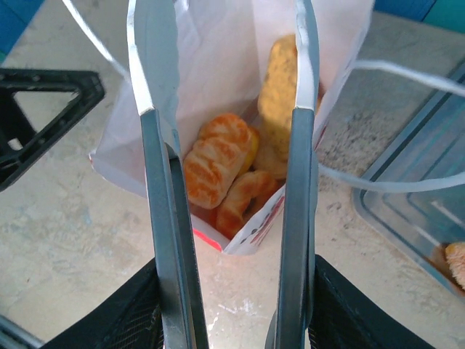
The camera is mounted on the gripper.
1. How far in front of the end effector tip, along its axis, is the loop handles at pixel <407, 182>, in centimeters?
Approx. 29.1 cm
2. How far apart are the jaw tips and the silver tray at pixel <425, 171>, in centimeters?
Approx. 42.4 cm
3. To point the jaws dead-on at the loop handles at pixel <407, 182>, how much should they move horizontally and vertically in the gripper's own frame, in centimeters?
Right: 24.8 cm / down: 12.9 cm
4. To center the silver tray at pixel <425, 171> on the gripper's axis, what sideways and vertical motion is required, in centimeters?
Right: 27.6 cm / down: 11.6 cm
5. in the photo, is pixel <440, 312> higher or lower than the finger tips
Lower
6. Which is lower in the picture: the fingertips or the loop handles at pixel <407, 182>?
The fingertips
